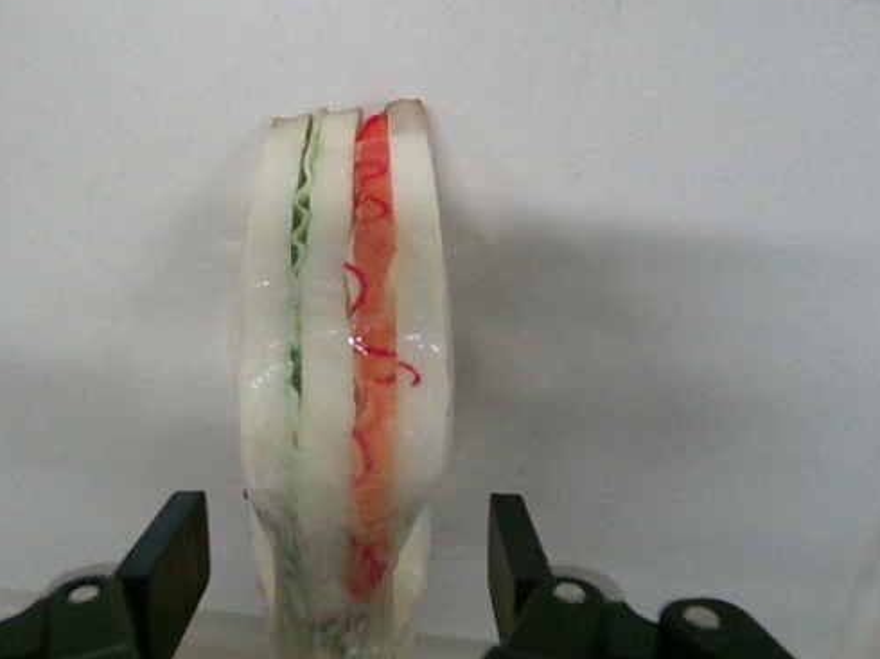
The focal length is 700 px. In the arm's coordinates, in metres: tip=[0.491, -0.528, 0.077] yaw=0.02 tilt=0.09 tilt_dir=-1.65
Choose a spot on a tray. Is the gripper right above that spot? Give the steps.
Tray: pixel (686, 216)
Spot straight below the gripper: (351, 519)
Error right in the image ≈ 0.101 m
Error up in the image ≈ 0.060 m
Image right, in the arm's axes = (cos(yaw), sin(yaw)) = (cos(0.02), sin(0.02)) = (1.000, 0.020)
Image up, in the arm's axes = (-sin(yaw), cos(yaw)) = (-0.020, 1.000)
Move = error right × image right + error up × image up = 0.101 × (1.000, 0.020) + 0.060 × (-0.020, 1.000) = (0.100, 0.062) m
Goal = tip + move = (0.491, -0.528) + (0.100, 0.062) = (0.591, -0.466) m
Distance to move = √(0.100² + 0.062²) = 0.118 m
Lined up (within 0.02 m)? 0.118 ≥ 0.02, so no
